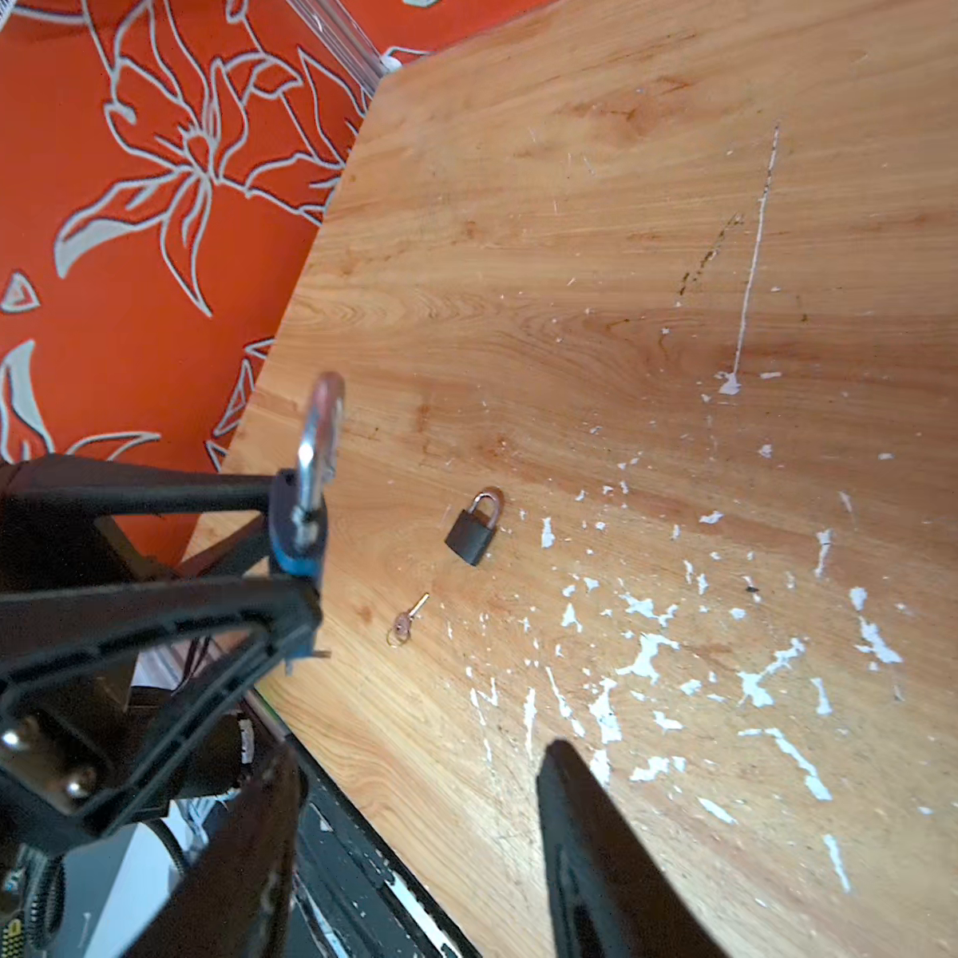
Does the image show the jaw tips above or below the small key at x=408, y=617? below
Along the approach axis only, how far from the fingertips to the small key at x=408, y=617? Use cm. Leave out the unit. 26.6
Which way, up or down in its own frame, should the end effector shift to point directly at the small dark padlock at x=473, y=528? down
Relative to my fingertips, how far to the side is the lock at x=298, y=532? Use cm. 3.0 to the left
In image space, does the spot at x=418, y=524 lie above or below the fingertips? above
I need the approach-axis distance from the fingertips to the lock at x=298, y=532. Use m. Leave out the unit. 0.053
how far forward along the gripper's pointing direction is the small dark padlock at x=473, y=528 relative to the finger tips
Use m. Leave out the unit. 0.273
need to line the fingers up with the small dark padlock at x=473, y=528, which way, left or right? right
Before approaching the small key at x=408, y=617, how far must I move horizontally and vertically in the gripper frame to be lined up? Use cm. 0.7 to the left, then 20.5 down
